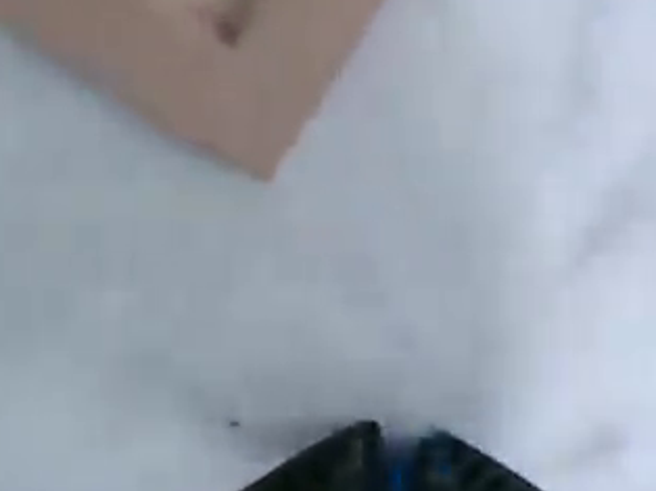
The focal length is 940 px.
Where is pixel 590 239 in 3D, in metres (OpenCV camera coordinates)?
(0.029, -0.001, 0.102)

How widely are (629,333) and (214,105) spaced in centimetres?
5.3

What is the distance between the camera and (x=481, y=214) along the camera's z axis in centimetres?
10.3

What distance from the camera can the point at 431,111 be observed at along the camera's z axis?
0.100 meters

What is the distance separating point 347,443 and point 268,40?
0.047 m

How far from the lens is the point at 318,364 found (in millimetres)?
113

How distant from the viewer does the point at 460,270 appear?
4.17 inches

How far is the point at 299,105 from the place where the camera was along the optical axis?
97mm

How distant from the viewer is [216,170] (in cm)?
10.7

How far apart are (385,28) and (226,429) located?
0.053 meters

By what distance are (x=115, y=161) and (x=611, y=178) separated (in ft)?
0.178

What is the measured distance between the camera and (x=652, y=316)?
0.343 feet

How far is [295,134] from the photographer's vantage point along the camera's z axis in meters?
0.098

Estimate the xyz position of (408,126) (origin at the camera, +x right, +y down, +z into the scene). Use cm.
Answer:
(0.9, -1.3, 10.1)

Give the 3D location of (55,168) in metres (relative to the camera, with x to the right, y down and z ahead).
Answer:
(-0.030, -0.008, 0.109)

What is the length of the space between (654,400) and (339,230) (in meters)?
0.043

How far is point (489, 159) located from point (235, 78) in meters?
0.028

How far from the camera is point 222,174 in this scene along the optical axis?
0.107m
